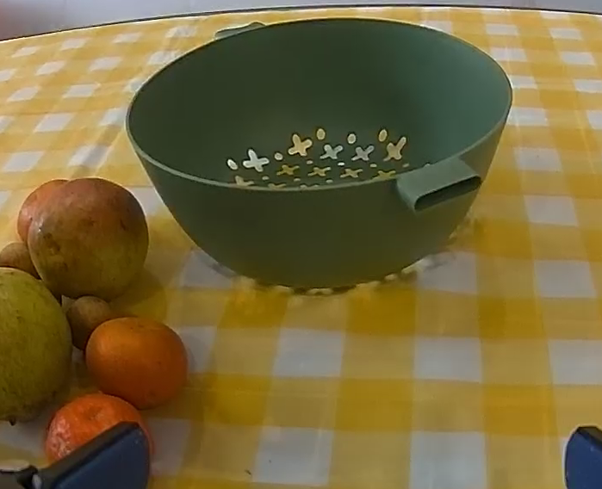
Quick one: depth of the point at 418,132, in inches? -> approx. 15.6 in
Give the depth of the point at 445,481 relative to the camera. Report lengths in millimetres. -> approx. 235 mm
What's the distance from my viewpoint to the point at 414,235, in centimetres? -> approx. 27.9 cm
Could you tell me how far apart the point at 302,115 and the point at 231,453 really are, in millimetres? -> approx. 235 mm
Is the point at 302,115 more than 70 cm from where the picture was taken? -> no
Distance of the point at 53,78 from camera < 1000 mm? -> yes
